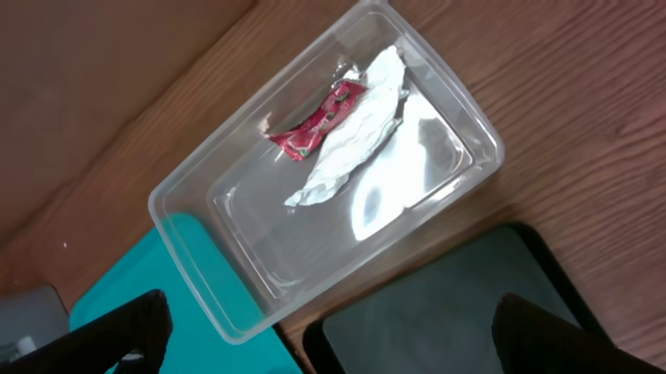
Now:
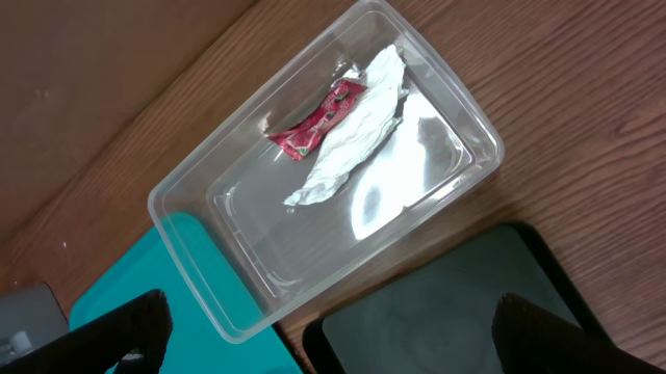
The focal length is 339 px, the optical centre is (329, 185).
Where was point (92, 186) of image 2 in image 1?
[92, 187]
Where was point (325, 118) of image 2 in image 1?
[325, 119]
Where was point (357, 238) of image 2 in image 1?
[357, 239]
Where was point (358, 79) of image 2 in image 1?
[358, 80]
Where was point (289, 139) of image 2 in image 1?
[290, 140]
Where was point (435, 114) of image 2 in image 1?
[435, 115]
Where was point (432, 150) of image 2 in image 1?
[432, 151]
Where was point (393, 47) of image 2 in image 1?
[394, 48]
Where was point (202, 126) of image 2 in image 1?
[202, 126]
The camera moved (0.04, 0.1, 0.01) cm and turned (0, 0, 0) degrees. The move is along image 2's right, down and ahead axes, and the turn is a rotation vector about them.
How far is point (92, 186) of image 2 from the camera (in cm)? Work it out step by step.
In image 1: (92, 187)
Lens distortion: small
With the camera's turn undone = (92, 187) rotated by (0, 0, 0) degrees = (92, 187)
Disparity in y = 187 − 186 = 1 px, too small to triangulate
Depth ≈ 52.8 cm
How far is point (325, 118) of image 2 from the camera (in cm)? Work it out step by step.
In image 1: (325, 119)
Lens distortion: small
With the camera's turn undone = (325, 119) rotated by (0, 0, 0) degrees = (325, 119)
Disparity in y = 119 − 118 = 1 px, too small to triangulate
Depth ≈ 36.3 cm
